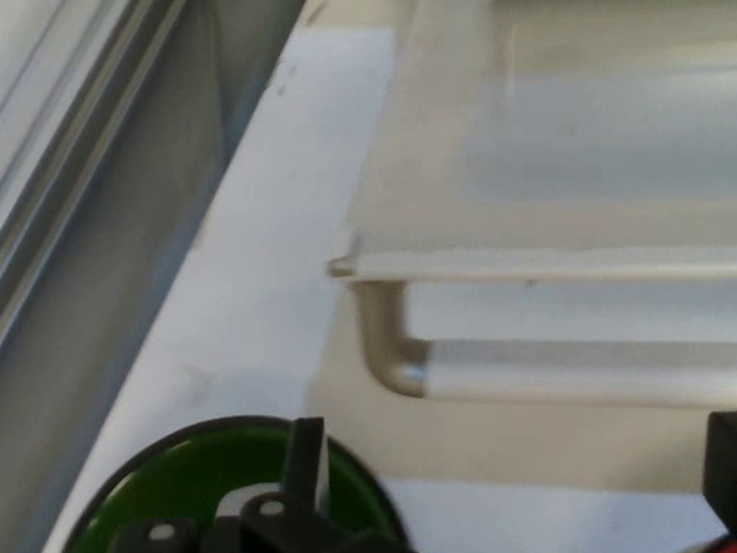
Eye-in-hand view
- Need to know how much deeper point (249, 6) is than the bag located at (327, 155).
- Not in the image.
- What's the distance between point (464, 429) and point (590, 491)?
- Approx. 2.4 inches.
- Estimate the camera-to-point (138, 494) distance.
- Approx. 14.7 inches.
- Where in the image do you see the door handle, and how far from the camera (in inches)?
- (580, 372), 10.3 inches
